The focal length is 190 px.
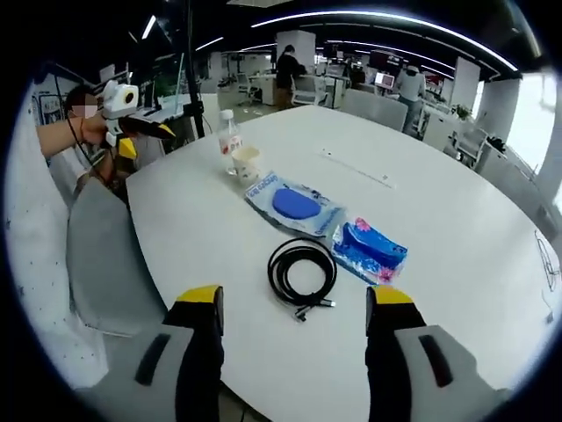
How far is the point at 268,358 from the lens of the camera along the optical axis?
0.607 feet

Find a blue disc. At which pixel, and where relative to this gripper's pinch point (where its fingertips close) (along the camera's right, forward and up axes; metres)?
(294,206), offset (-0.004, 0.257, 0.052)

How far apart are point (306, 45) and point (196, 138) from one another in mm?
4349

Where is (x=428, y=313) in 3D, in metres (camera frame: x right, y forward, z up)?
(0.239, 0.212, -0.189)

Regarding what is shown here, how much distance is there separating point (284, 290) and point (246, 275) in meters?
0.07

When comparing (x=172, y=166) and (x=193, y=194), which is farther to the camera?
(x=172, y=166)

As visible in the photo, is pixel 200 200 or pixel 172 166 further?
pixel 172 166

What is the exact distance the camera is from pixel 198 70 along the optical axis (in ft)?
12.05

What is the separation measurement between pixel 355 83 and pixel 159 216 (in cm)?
283.8

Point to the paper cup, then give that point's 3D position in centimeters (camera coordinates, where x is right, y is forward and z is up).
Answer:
(244, 163), at (-10.6, 40.4, 9.2)

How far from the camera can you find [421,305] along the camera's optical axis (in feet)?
0.74

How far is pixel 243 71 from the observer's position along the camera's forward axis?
4.28 meters

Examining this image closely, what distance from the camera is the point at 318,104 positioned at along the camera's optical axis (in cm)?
271.0

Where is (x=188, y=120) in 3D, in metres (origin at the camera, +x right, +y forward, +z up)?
(-1.181, 1.729, 0.969)

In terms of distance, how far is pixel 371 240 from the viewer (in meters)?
0.32

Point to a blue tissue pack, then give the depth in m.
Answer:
(369, 250), 0.298 m

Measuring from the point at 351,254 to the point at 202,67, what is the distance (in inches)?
227.14

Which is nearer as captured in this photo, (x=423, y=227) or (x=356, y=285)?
(x=356, y=285)

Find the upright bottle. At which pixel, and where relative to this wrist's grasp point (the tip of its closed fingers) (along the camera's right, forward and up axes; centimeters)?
(229, 132), offset (-16.2, 28.3, 23.1)

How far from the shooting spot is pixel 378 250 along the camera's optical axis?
290 millimetres

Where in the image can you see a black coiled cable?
(302, 268)

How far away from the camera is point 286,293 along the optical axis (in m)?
0.25
